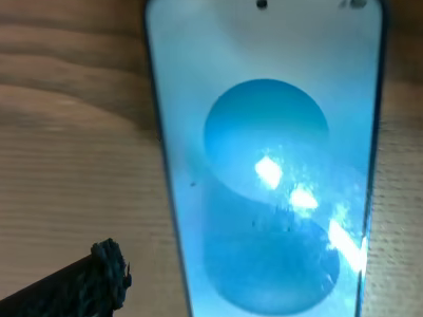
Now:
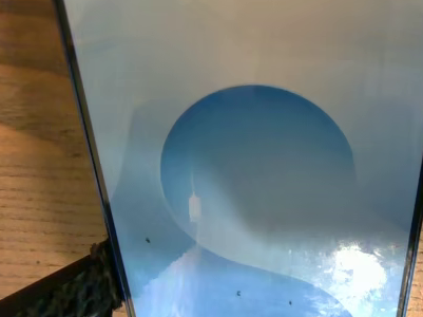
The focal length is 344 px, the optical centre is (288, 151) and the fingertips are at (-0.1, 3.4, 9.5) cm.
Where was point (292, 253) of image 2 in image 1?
[289, 192]
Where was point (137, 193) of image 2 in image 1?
[189, 152]
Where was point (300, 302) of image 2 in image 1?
[295, 230]
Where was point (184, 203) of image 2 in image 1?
[217, 157]
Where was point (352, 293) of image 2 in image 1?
[331, 221]
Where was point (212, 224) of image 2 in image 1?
[234, 172]
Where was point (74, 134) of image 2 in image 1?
[147, 113]
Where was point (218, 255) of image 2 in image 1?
[239, 194]
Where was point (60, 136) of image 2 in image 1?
[136, 115]
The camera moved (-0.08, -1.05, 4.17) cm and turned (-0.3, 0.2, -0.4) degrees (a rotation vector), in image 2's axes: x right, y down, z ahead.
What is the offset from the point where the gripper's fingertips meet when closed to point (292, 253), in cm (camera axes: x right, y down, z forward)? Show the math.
Match in image 1: (289, 192)
Lens distortion: small
Without the rotation = (289, 192) rotated by (0.3, -0.2, 0.4) degrees = (288, 190)
Parallax in y = 190 - 253 = -63 px
Pixels from centre = 190 - 151 = 39 px
Depth = (focal length * move down - pixels from centre * move ahead) / parallax = (344 * (-1.05) - 39 * 4.17) / (-63) = (-361.2 - 162.63) / (-63) = -523.83 / (-63) = 8.3 cm
Right of the camera = (x - centre x) * depth / focal length = (292 - 288) * 8.3 / 344 = 0.1 cm
Down from the camera = (y - centre y) * depth / focal length = (253 - 151) * 8.3 / 344 = 2.5 cm
Offset = (right, down, depth) - fingertips = (0.1, 2.5, 8.3) - (-0.1, 3.4, 9.5) = (0.2, -0.9, -1.2) cm
Between the fingers? maybe
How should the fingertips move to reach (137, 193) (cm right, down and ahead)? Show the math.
Match in image 1: (189, 152)
Lens distortion: small
Without the rotation = (189, 152) rotated by (0.3, -0.2, 0.4) degrees = (188, 150)
Parallax in x = 188 - 137 = 51 px
Pixels from centre = 188 - 288 = -100 px
Depth = (focal length * move right - pixels from centre * move ahead) / parallax = (344 * (-0.08) - (-100) * 4.17) / 51 = (-27.52 - (-417)) / 51 = 389.48 / 51 = 7.6 cm
Right of the camera = (x - centre x) * depth / focal length = (137 - 288) * 7.6 / 344 = -3.3 cm
Down from the camera = (y - centre y) * depth / focal length = (193 - 151) * 7.6 / 344 = 0.9 cm
Offset = (right, down, depth) - fingertips = (-3.3, 0.9, 7.6) - (-0.1, 3.4, 9.5) = (-3.2, -2.5, -1.9) cm
Between the fingers? no
